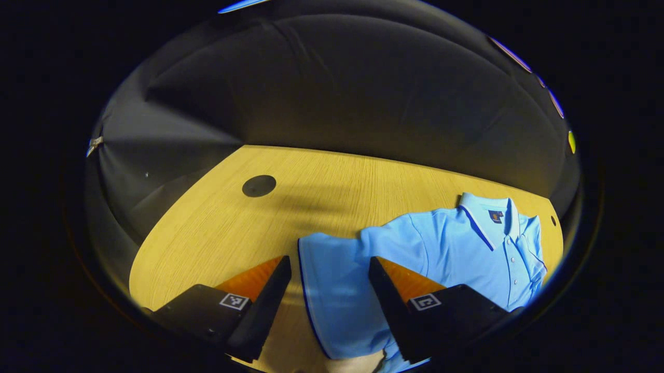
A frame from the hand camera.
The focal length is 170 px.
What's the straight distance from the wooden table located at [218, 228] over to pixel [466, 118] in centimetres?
Approximately 37.3 centimetres
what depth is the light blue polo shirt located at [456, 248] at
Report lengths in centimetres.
Approximately 14.9 centimetres
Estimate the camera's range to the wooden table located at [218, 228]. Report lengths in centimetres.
Approximately 16.0 centimetres
